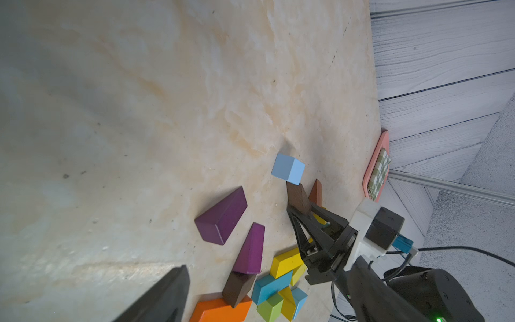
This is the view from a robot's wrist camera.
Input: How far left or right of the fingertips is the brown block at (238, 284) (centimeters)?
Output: 3 centimeters left
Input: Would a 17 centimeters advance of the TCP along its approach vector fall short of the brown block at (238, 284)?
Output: No
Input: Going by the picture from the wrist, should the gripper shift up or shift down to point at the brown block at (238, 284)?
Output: Down
